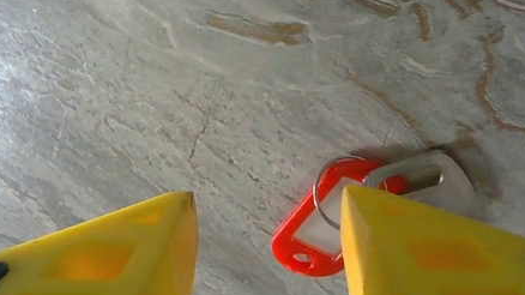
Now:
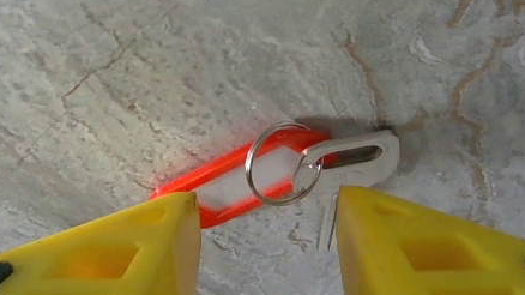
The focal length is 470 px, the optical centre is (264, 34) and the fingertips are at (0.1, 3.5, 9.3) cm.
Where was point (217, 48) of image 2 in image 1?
[261, 102]
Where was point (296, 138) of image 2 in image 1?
[352, 168]
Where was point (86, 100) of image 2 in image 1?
[202, 160]
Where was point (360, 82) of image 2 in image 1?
[382, 107]
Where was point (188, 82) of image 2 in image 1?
[256, 133]
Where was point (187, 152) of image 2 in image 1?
[286, 197]
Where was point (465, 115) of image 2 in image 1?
[512, 122]
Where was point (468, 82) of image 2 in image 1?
[485, 86]
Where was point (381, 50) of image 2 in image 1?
[381, 75]
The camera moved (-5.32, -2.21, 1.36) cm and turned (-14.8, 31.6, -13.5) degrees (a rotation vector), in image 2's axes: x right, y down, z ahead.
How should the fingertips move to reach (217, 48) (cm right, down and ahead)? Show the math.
In image 1: (261, 102)
Lens distortion: small
Corrected for the turn = (261, 102) rotated by (14.8, -31.6, 13.5) degrees = (-32, -60)
Disparity in x = -32 - 217 = -249 px
Pixels from centre = -32 - 264 = -296 px
Depth = (focal length * move right - pixels from centre * move ahead) / disparity = (470 * (-5.32) - (-296) * 1.36) / (-249) = (-2500.4 - (-402.56)) / (-249) = -2097.84 / (-249) = 8.4 cm
Right of the camera = (x - centre x) * depth / focal length = (217 - 264) * 8.4 / 470 = -0.8 cm
Down from the camera = (y - centre y) * depth / focal length = (48 - 34) * 8.4 / 470 = 0.3 cm
From the fingertips = (right, down, depth) - fingertips = (-0.8, 0.3, 8.4) - (0.1, 3.5, 9.3) = (-0.9, -3.2, -0.9) cm
If I closed now, would that point be between the fingertips? no
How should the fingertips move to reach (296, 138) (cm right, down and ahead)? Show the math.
In image 1: (352, 168)
Lens distortion: small
Corrected for the turn = (352, 168) rotated by (14.8, -31.6, 13.5) degrees = (65, 31)
Disparity in x = 65 - 296 = -231 px
Pixels from centre = 65 - 264 = -199 px
Depth = (focal length * move right - pixels from centre * move ahead) / disparity = (470 * (-5.32) - (-199) * 1.36) / (-231) = (-2500.4 - (-270.64)) / (-231) = -2229.76 / (-231) = 9.7 cm
Right of the camera = (x - centre x) * depth / focal length = (296 - 264) * 9.7 / 470 = 0.7 cm
Down from the camera = (y - centre y) * depth / focal length = (138 - 34) * 9.7 / 470 = 2.1 cm
From the fingertips = (right, down, depth) - fingertips = (0.7, 2.1, 9.7) - (0.1, 3.5, 9.3) = (0.6, -1.4, 0.4) cm
If I closed now, would that point be between the fingertips? maybe
